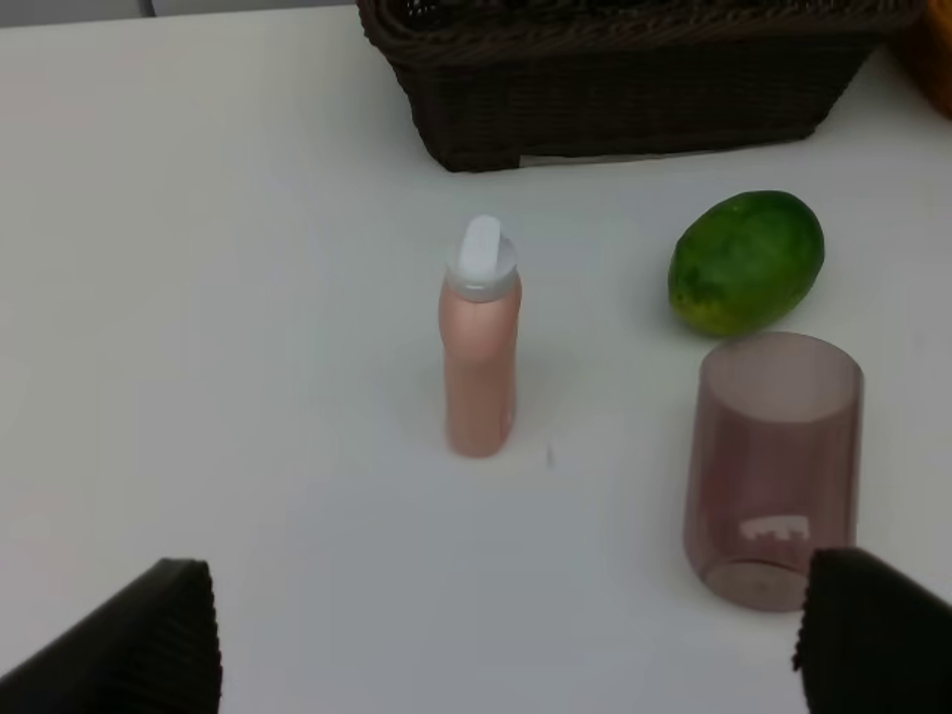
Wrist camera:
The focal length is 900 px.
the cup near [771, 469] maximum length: 11.0 centimeters.
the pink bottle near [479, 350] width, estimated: 3.0 centimeters.
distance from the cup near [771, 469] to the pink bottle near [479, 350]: 11.7 centimeters.
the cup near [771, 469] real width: 6.1 centimeters.
